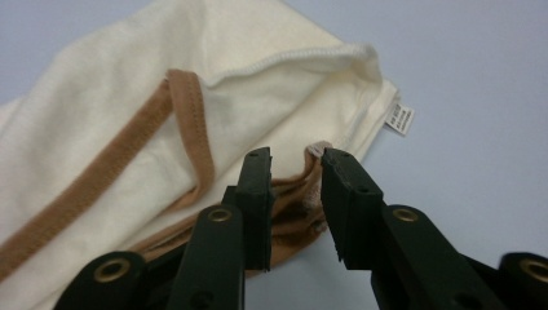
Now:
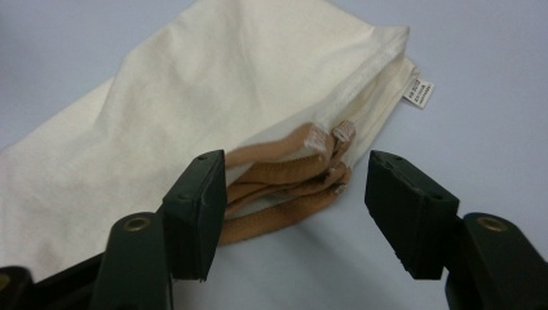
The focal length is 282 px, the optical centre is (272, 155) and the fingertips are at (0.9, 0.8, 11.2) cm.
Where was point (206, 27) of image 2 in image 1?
[163, 29]
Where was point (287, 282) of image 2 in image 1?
out of view
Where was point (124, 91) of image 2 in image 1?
[49, 96]
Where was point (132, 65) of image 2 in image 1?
[63, 64]
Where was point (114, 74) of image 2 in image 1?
[39, 74]
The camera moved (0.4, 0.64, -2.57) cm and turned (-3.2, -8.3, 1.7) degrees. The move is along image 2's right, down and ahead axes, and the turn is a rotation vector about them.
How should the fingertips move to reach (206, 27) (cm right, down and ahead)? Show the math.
Same point in image 1: (163, 29)
Lens distortion: small
With the camera's turn undone = (163, 29) rotated by (3.2, 8.3, -1.7) degrees = (202, 18)
Disparity in y = 18 - 27 = -9 px, too small to triangulate
Depth ≈ 18.3 cm
Right of the camera = (x - centre x) · depth / focal length = (206 - 272) · 18.3 / 282 = -4.3 cm
Down from the camera = (y - centre y) · depth / focal length = (27 - 155) · 18.3 / 282 = -8.3 cm
Offset = (right, down, depth) - fingertips = (-4.3, -8.3, 18.3) - (0.9, 0.8, 11.2) = (-5.2, -9.1, 7.1) cm
If I closed now, would that point be between the fingertips? no
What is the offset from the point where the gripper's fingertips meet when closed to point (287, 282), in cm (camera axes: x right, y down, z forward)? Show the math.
Same point in image 1: out of view, so can't triangulate
Depth ≈ 13.2 cm
Right of the camera = (x - centre x) · depth / focal length = (287 - 272) · 13.2 / 282 = 0.7 cm
Down from the camera = (y - centre y) · depth / focal length = (282 - 155) · 13.2 / 282 = 5.9 cm
Offset = (right, down, depth) - fingertips = (0.7, 5.9, 13.2) - (0.9, 0.8, 11.2) = (-0.2, 5.1, 2.0) cm
If I closed now, would that point be between the fingertips? no
